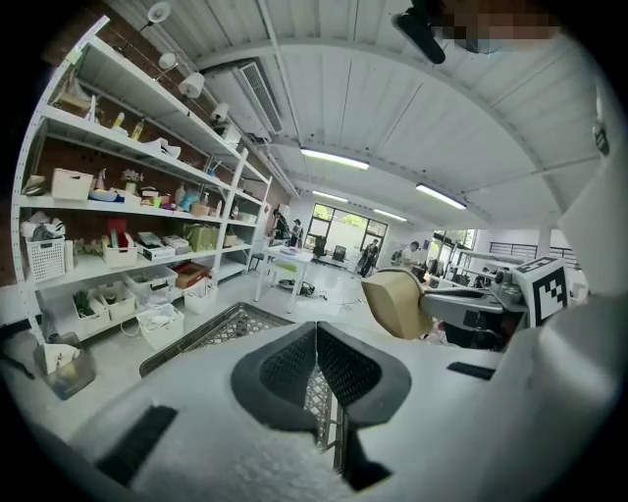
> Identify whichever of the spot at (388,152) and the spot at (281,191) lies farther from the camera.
the spot at (281,191)
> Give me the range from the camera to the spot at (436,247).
5.22 meters
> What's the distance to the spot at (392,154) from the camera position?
2.19 meters
